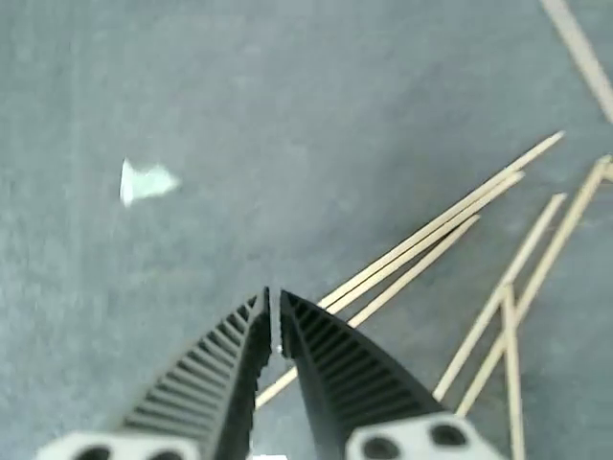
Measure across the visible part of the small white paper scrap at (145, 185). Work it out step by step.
Actual size: about 2.9 cm
Edge pixels: (120, 181), (171, 190)
Size in the image = sqrt((171 - 120)^2 + (190 - 181)^2) = 52 px
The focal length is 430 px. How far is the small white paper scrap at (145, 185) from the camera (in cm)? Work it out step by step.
Depth = focal length * actual size / size in the image = 430 * 2.9 / 52 = 24.0 cm
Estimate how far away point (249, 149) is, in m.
0.250
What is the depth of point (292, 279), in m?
0.253
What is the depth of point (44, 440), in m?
0.258
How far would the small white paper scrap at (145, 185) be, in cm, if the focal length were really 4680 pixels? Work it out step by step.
Depth = focal length * actual size / size in the image = 4680 * 2.9 / 52 = 261.0 cm
